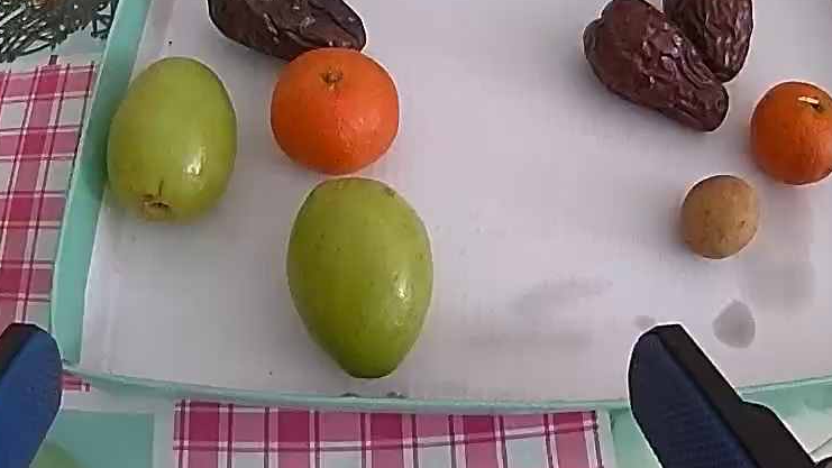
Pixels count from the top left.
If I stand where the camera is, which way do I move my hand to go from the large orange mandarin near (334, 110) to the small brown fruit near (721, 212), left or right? right
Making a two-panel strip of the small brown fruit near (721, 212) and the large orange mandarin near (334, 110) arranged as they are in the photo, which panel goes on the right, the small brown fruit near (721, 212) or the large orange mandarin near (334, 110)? the small brown fruit
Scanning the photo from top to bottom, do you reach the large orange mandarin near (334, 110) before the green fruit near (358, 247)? yes
